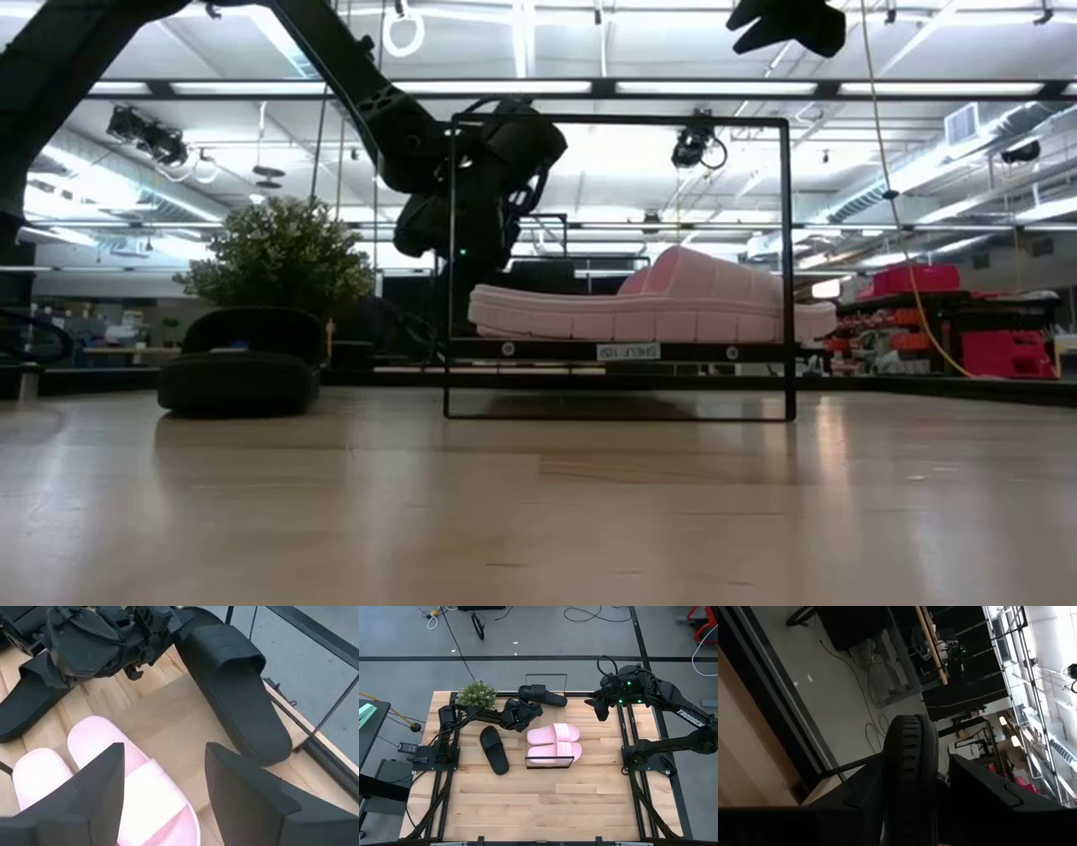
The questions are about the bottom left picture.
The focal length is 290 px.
[INFO] jaw tips to the slide at pixel (x=234, y=692) forward along the gripper's pointing direction: 297 millimetres
[INFO] the slide at pixel (x=234, y=692) horizontal offset from tool tip: Right 122 millimetres
